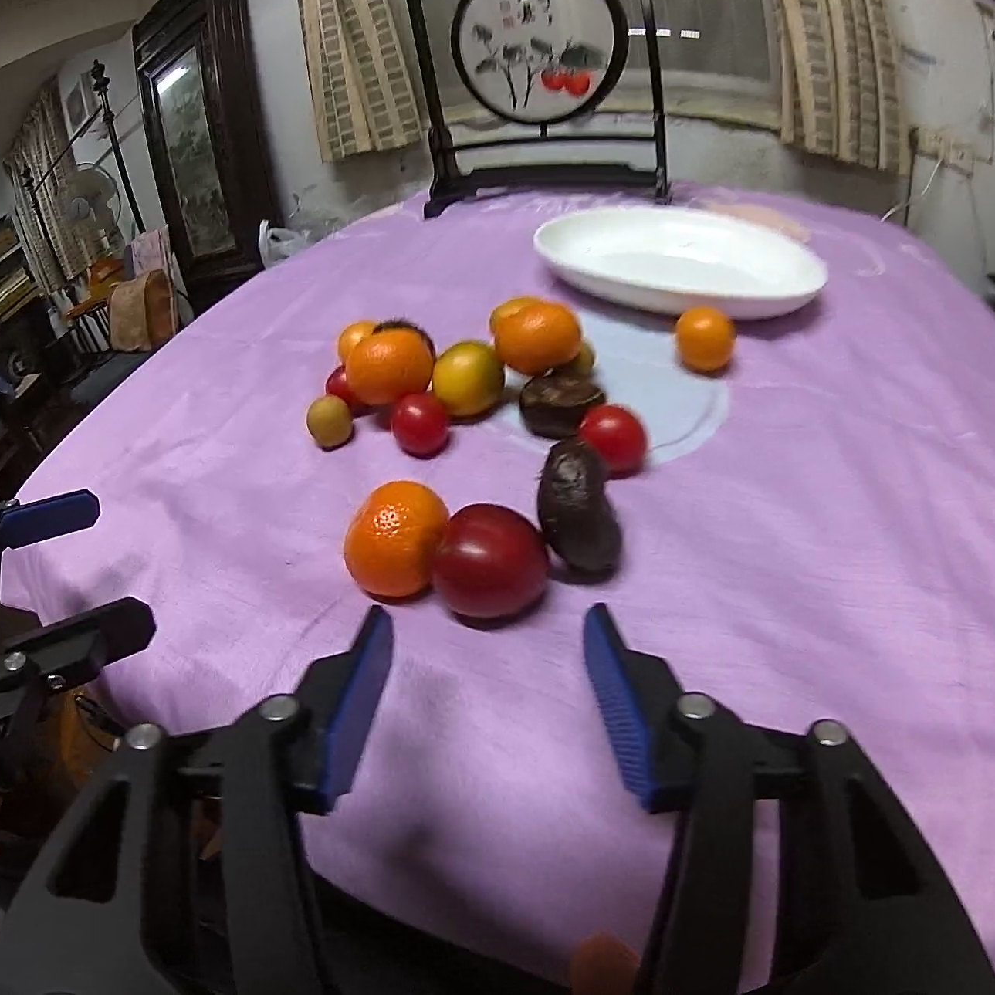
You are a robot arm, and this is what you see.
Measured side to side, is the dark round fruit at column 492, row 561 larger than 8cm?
no
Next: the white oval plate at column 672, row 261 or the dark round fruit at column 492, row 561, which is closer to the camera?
The dark round fruit is in front.
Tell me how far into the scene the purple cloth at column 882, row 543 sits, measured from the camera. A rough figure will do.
Looks like 15cm.
